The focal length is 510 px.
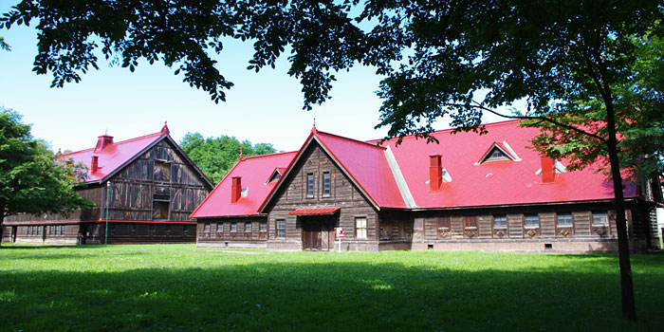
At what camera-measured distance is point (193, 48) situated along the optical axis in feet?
30.6

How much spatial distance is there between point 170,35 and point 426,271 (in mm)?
11255

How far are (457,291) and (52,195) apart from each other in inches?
1374

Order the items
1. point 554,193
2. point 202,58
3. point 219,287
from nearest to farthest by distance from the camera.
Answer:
point 202,58 → point 219,287 → point 554,193

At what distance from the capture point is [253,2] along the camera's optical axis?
30.5 feet

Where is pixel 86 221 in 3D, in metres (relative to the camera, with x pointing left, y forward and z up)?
(24.46, 50.56, -5.53)

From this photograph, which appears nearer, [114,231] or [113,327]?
[113,327]

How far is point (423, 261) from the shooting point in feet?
70.3

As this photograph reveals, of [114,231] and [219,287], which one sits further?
[114,231]

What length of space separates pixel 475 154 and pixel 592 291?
75.6 ft

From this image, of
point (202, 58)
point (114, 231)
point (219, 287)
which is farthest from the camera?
point (114, 231)

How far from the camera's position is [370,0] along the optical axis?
1041cm

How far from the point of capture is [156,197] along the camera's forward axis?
5397 cm

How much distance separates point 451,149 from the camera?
36.0 m

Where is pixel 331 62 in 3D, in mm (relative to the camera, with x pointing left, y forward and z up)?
(10, 10898, 2233)

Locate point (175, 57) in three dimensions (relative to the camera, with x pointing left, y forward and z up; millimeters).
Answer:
(2885, 9375, 2008)

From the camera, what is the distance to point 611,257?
23.1 meters

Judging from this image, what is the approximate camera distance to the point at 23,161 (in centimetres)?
3634

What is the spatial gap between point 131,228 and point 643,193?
1762 inches

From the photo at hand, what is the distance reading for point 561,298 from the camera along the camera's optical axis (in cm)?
1108

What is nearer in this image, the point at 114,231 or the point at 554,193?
the point at 554,193

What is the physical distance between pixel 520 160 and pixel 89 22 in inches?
1134

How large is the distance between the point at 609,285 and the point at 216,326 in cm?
1006
